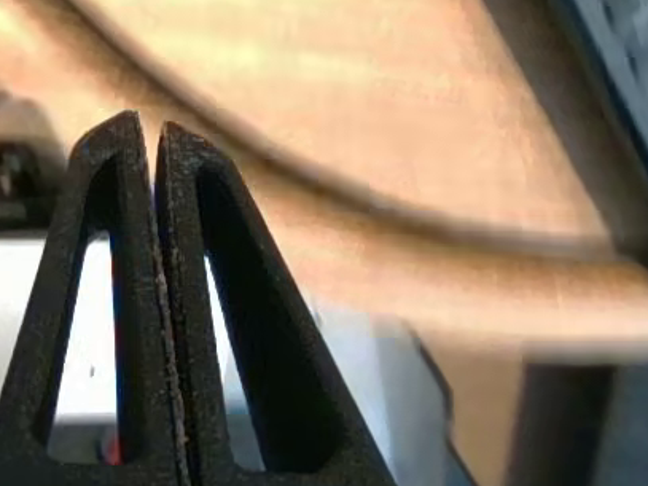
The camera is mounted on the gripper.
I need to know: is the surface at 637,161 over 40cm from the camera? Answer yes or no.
no
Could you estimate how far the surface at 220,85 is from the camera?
17.5cm
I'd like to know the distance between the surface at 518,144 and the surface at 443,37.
2.6cm
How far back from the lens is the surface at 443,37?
19.3cm
